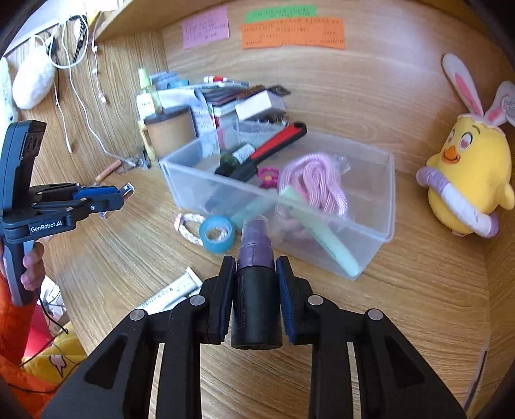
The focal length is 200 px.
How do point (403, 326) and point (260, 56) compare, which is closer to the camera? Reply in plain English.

Of point (403, 326) and point (260, 56), nearest the camera position is point (403, 326).

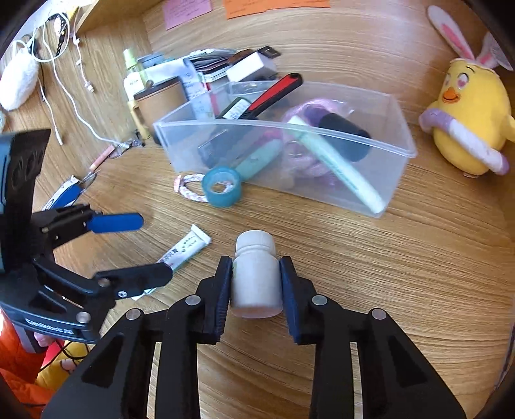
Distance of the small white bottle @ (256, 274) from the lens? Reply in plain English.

The camera's distance to the small white bottle @ (256, 274) comes out to 10.1 cm.

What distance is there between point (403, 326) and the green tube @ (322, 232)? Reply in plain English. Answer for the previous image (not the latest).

The segment joining point (403, 326) and the green tube @ (322, 232) has a length of 12.7 cm.

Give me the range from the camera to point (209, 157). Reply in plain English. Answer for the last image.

Judging by eye, point (209, 157) is 20.2 cm from the camera.

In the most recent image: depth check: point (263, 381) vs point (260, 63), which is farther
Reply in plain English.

Between point (263, 381) and point (260, 63), the object deeper in the scene is point (260, 63).

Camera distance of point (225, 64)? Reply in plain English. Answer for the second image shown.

Measured from the camera, point (225, 64) is 29.1 cm away.

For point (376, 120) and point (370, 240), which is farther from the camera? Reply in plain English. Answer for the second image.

Between point (370, 240) and point (376, 120), the one that lies farther from the camera is point (376, 120).

